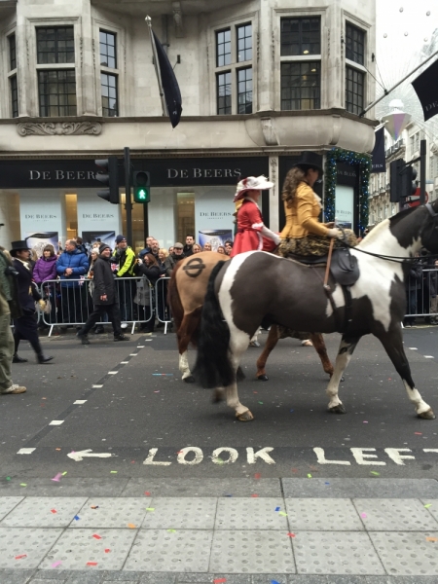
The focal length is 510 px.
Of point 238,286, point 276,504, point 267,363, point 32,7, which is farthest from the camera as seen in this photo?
point 32,7

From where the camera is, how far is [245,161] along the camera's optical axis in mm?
18062

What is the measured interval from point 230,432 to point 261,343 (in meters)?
4.83

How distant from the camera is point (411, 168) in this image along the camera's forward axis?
39.3ft

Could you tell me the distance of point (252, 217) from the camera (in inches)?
243

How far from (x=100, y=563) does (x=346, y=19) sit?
1947 cm

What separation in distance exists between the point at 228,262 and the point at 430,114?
11.1m

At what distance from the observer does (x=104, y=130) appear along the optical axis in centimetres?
1784

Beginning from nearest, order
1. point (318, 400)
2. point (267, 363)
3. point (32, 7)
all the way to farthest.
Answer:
1. point (318, 400)
2. point (267, 363)
3. point (32, 7)

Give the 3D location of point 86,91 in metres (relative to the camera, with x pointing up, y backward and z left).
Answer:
(6.97, -17.53, 4.61)

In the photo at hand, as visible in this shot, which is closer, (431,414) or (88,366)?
(431,414)

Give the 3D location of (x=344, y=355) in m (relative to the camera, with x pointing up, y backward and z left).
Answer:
(-0.65, -5.16, -1.28)

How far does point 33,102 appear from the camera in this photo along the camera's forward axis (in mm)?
17812

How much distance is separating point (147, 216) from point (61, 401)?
43.8 ft

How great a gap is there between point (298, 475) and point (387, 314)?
187cm

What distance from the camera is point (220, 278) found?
16.2 ft

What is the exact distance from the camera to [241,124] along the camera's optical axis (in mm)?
17781

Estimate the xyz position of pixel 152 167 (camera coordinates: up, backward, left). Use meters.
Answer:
(4.45, -18.12, 2.39)

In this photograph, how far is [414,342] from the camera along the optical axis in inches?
365

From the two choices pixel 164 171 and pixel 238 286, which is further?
pixel 164 171

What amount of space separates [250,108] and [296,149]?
2246 millimetres

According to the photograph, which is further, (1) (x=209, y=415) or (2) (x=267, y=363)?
(2) (x=267, y=363)

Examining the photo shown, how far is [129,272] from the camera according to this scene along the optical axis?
38.0 ft
